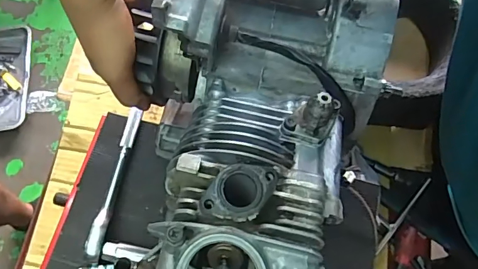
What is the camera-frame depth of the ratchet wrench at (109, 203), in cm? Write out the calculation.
Opposite edges: (133, 109), (89, 266)
Physical span across the view ~ 18.7 cm
Span in the image = sqrt((133 - 89)**2 + (266 - 109)**2) = 163 px
Focal length ~ 410 px
Distance = focal length * physical span / span in the image = 410 * 18.7 / 163 = 47.0 cm
